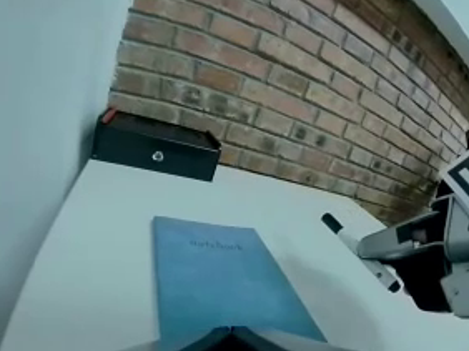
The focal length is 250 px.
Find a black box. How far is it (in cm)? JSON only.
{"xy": [127, 138], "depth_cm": 43.8}
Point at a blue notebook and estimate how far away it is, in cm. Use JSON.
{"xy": [215, 275], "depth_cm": 26.3}
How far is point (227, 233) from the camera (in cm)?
34.4
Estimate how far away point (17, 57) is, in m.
0.174
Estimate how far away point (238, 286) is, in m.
0.257
